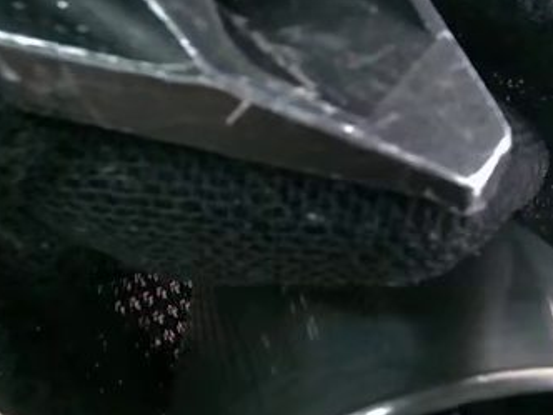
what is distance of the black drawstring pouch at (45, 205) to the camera 5.4cm
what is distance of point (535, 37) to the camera 5.8cm
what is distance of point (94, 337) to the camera 7.6cm
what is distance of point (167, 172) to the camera 5.0cm
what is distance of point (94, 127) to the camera 5.0cm
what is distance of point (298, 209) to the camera 5.1cm
